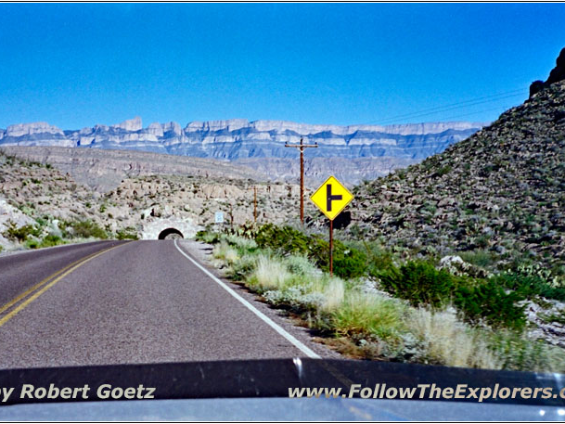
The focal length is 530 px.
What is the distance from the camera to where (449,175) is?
35927mm

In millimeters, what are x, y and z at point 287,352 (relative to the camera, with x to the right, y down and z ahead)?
(53, 1673, 6394)

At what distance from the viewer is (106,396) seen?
4.42m

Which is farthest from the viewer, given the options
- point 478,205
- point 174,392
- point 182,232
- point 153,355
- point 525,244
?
point 182,232

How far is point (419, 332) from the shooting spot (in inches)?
268

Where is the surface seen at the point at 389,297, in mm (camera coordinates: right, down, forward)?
(2153, 1729, 10946)

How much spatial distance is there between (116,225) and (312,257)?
198 feet

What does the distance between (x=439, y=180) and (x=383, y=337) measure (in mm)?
30601

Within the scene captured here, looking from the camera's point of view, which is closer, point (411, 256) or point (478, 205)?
point (411, 256)

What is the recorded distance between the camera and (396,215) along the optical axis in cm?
3227

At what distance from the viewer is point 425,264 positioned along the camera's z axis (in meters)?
11.5

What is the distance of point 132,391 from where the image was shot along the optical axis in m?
4.63

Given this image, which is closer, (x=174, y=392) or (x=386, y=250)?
(x=174, y=392)

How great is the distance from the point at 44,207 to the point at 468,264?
49.6 m

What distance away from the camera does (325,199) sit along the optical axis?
47.0 ft

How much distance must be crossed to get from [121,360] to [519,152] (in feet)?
107

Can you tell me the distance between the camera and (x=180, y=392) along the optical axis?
4566 millimetres

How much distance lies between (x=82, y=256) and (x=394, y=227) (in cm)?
1685

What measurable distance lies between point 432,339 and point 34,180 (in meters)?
66.8

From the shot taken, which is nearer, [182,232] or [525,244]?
[525,244]

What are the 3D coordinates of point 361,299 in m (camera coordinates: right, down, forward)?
(1.23, 1.37, 8.47)

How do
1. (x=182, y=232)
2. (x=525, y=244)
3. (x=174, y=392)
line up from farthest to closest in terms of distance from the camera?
(x=182, y=232) → (x=525, y=244) → (x=174, y=392)

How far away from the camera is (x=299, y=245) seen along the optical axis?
19.5 m
